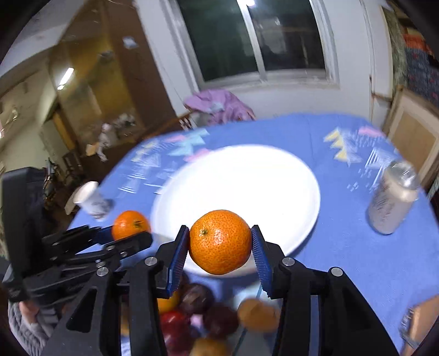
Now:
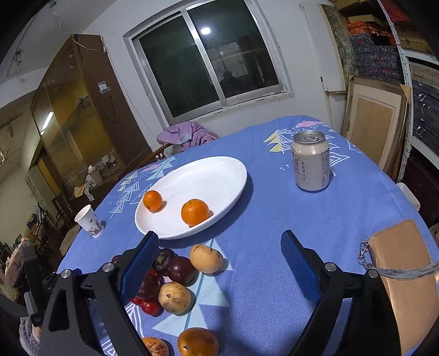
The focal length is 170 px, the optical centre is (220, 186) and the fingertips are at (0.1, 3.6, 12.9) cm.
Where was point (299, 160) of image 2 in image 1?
[388, 200]
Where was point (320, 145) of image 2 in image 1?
[413, 192]
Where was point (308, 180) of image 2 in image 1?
[386, 222]
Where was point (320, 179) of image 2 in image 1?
[396, 224]
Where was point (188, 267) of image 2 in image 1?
[232, 321]
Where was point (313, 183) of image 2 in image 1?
[388, 227]
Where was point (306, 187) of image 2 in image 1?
[378, 227]
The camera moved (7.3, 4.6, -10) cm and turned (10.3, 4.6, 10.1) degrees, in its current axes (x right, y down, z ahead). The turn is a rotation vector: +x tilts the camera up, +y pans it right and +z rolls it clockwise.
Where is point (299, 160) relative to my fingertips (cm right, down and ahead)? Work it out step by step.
Same point in image 1: (388, 200)
Lens distortion: too large to triangulate
Depth ≈ 23.9 cm
Right of the camera ≈ 12.1 cm
Down from the camera ≈ -4.1 cm
From the fingertips = (right, down, depth) − fingertips = (12.1, -4.1, 23.9) − (0.1, 3.6, 12.9) = (12.0, -7.7, 11.0) cm
Between the fingers? no
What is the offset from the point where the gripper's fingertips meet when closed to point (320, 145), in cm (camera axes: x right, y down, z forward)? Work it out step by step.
Same point in image 1: (413, 192)
Lens distortion: too large to triangulate
Depth ≈ 21.2 cm
Right of the camera ≈ 14.6 cm
Down from the camera ≈ -6.1 cm
From the fingertips = (right, down, depth) − fingertips = (14.6, -6.1, 21.2) − (0.1, 3.6, 12.9) = (14.5, -9.7, 8.3) cm
Between the fingers? no
